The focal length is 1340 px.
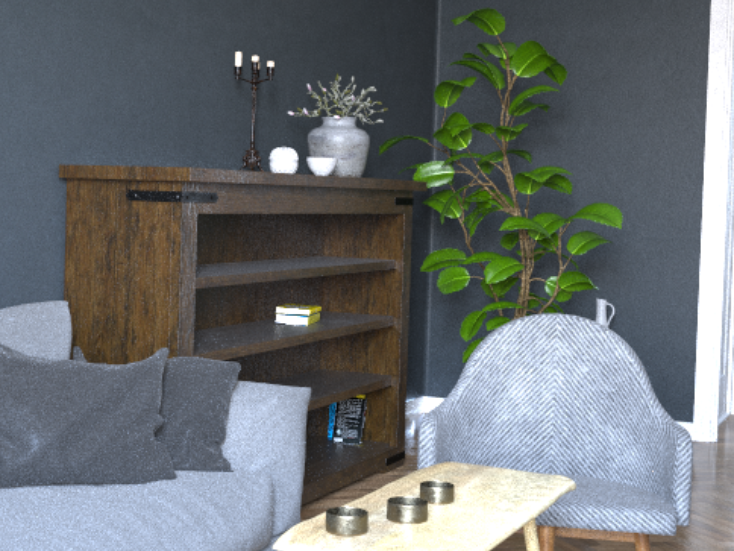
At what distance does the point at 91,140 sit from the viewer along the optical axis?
13.5 feet

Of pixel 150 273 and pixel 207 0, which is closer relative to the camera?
pixel 150 273

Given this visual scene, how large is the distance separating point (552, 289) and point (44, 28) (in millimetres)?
2601

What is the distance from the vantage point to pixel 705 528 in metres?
4.70

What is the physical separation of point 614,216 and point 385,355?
1086 millimetres

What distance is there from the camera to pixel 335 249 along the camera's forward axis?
18.5 feet

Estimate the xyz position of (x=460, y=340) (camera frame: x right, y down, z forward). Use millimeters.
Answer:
(473, 332, 6914)

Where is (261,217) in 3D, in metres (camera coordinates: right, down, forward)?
(-0.40, -0.22, 5.11)

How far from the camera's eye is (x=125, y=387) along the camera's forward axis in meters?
3.14

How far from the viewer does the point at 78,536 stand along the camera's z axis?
2.72 meters

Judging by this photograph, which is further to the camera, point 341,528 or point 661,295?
point 661,295

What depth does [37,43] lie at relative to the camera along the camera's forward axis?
12.6ft

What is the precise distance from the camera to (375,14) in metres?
6.14

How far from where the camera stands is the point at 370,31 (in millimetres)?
6103

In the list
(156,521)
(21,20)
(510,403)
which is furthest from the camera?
(21,20)

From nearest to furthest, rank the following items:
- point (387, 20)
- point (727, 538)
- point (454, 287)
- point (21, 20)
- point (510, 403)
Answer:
point (510, 403) → point (21, 20) → point (727, 538) → point (454, 287) → point (387, 20)

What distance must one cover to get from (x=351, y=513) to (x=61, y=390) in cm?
103

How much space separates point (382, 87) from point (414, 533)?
166 inches

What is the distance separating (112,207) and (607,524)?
1.70 meters

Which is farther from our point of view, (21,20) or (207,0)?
(207,0)

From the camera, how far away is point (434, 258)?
5988 millimetres

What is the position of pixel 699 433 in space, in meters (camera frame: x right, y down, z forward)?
(1.56, 0.74, 6.43)

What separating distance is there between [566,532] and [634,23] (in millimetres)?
3743
